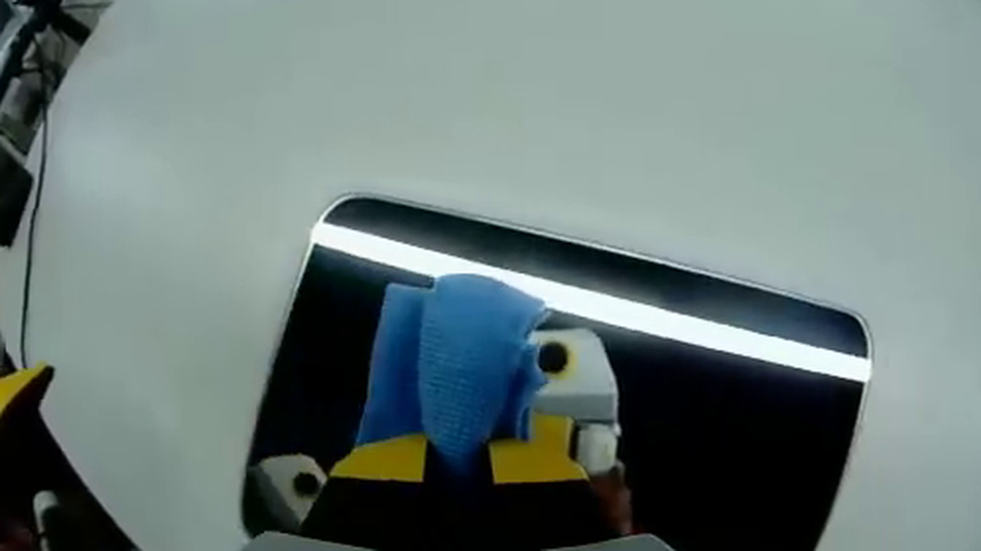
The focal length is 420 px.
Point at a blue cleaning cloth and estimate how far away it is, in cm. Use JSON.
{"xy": [456, 374], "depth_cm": 10.2}
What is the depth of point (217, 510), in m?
0.148
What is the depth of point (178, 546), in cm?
14.8
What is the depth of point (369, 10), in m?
0.199
